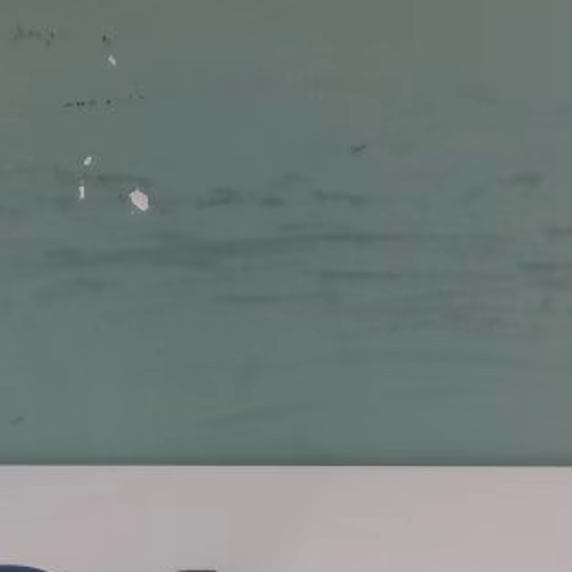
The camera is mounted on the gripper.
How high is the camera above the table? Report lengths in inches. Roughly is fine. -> around 7 in
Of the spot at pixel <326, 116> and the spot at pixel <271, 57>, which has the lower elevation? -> the spot at pixel <326, 116>
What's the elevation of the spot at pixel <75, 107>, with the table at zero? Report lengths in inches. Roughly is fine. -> around 6 in
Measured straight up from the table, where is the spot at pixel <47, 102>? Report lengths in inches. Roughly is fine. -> around 7 in
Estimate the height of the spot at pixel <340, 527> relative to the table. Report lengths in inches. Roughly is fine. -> around 0 in
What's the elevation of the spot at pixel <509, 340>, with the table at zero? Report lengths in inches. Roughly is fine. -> around 2 in
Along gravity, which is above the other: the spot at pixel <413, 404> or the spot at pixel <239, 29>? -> the spot at pixel <239, 29>
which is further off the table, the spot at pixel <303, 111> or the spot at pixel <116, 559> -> the spot at pixel <303, 111>
